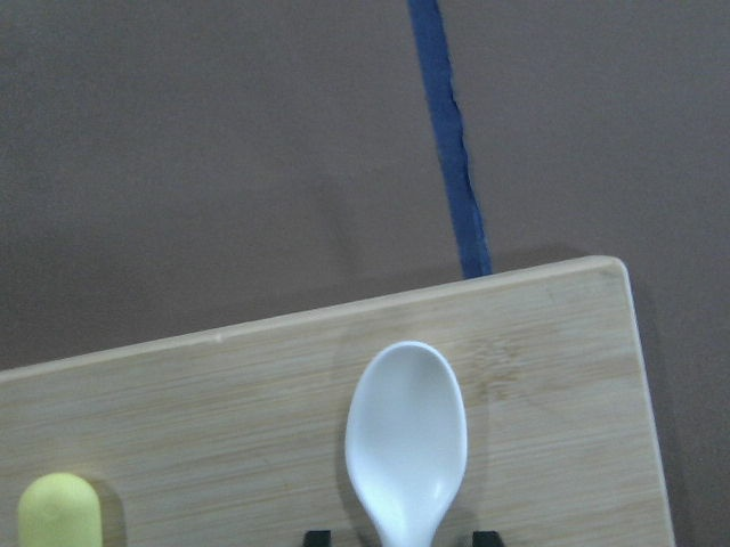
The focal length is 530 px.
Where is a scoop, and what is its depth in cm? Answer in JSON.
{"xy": [406, 421], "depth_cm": 14.7}
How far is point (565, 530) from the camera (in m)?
0.153
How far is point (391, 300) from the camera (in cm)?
15.2
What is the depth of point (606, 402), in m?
0.152
